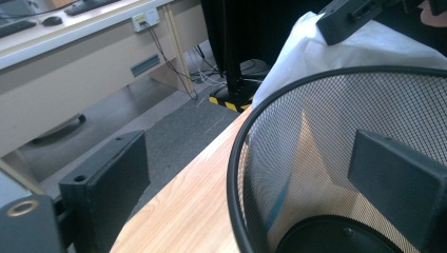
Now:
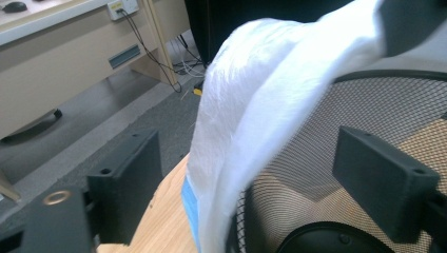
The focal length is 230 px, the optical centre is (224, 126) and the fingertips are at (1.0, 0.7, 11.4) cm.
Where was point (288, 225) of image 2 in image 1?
[293, 217]
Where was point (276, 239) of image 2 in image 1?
[280, 231]
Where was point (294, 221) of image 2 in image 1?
[299, 214]
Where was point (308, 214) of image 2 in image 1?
[314, 207]
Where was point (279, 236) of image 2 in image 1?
[283, 228]
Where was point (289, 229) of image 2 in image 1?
[293, 221]
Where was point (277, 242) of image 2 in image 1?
[281, 234]
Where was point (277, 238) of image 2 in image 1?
[281, 230]
